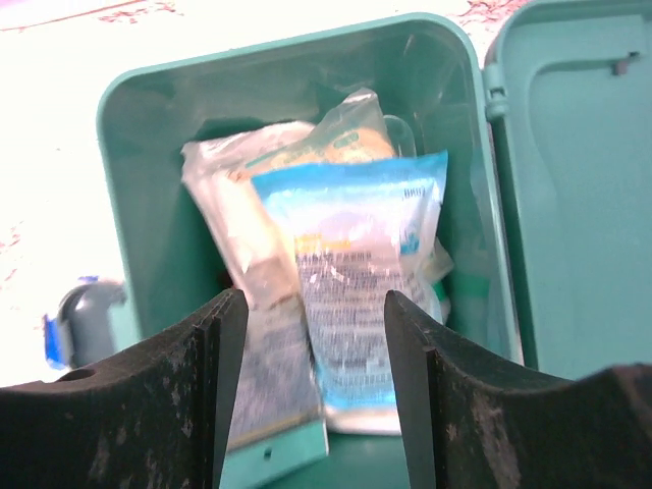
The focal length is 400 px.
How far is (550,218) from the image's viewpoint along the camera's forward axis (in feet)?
0.557

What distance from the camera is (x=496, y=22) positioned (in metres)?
0.270

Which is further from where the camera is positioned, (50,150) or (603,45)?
(50,150)

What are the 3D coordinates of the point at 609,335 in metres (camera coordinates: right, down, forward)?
(0.135, 0.042, 0.189)

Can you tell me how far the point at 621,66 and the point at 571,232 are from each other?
0.269 feet

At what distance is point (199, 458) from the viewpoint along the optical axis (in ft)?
0.314

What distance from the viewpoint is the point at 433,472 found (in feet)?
0.257

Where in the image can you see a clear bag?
[256,225]

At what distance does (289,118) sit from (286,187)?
77 mm

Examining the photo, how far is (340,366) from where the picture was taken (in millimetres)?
221

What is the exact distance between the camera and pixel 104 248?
297 millimetres

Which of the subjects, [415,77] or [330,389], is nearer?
[415,77]

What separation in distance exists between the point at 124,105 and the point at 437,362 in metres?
0.165

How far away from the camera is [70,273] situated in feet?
0.984

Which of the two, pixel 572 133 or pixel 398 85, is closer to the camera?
pixel 572 133

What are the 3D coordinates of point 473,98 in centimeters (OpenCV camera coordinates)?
(5.5, -5.7, 15.3)

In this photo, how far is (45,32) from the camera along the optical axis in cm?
29.0

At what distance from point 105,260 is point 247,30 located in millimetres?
198
